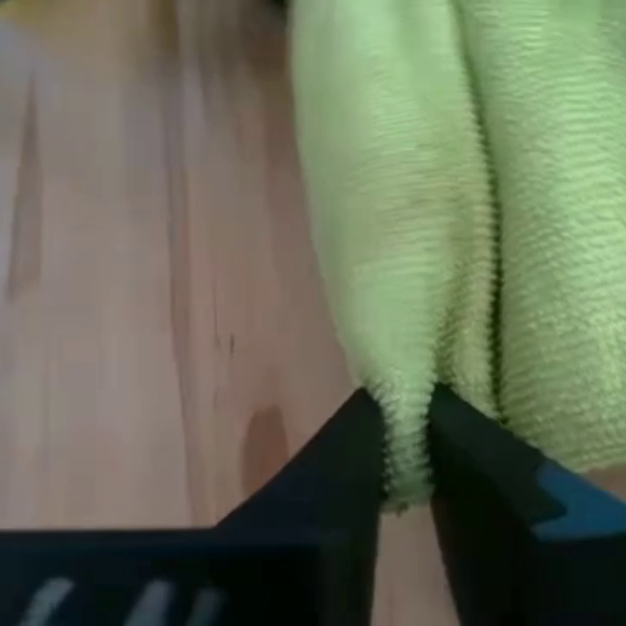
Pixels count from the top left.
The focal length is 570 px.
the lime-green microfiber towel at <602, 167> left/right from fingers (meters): right: 0.032
